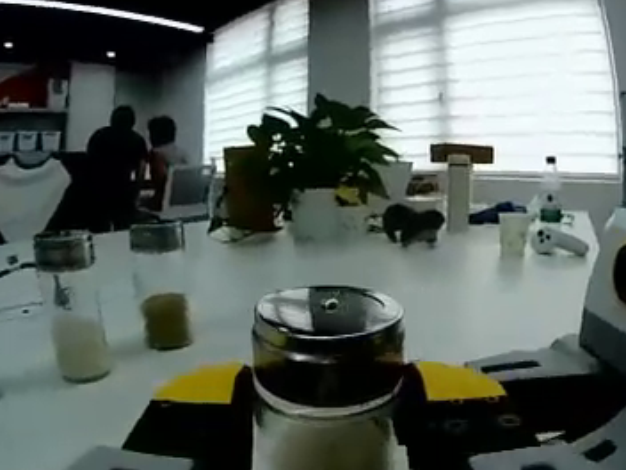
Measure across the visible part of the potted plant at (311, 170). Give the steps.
True span ≈ 30.6 cm
Opposite edges: (267, 186), (382, 145)
Span in the image = √((382 - 267)² + (186 - 145)²) = 122 px
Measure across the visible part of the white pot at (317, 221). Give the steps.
True span ≈ 12.0 cm
Opposite edges: (292, 215), (340, 215)
Span in the image = 340 - 292 = 48 px
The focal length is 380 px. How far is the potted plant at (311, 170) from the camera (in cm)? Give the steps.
Distance from the camera = focal length · true span / span in the image = 380 · 30.6 / 122 = 95.3 cm
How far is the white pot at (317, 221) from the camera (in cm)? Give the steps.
Distance from the camera = focal length · true span / span in the image = 380 · 12.0 / 48 = 95.0 cm
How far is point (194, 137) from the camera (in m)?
4.314
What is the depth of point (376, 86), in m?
2.685
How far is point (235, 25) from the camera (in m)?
3.792
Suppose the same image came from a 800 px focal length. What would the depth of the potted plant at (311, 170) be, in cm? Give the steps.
Distance from the camera = focal length · true span / span in the image = 800 · 30.6 / 122 = 200.7 cm
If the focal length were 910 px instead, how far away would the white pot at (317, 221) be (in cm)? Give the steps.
Distance from the camera = focal length · true span / span in the image = 910 · 12.0 / 48 = 227.5 cm
